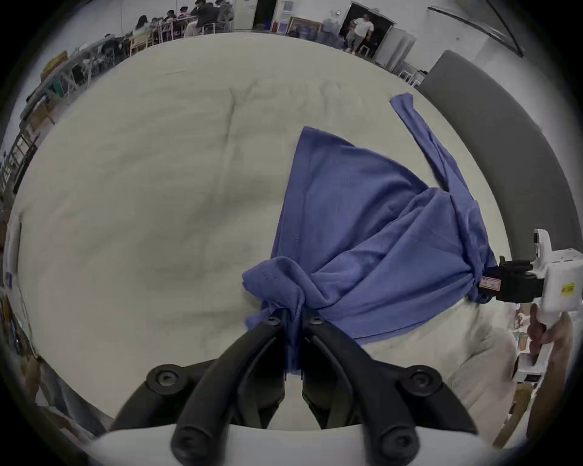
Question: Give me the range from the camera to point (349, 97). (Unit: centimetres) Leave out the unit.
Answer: 26.9

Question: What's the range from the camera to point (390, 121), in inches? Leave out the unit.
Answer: 10.8

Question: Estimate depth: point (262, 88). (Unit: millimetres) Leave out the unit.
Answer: 214

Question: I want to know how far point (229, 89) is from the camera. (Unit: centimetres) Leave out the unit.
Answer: 19.8

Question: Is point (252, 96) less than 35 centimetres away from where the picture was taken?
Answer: Yep

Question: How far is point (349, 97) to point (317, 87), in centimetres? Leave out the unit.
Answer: 7.0

